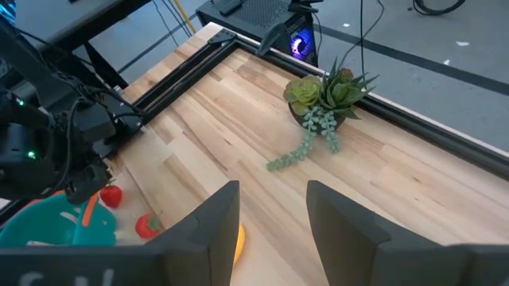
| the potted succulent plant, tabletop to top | 10.5 cm |
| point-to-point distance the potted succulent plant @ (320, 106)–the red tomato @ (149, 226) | 33.3 cm |
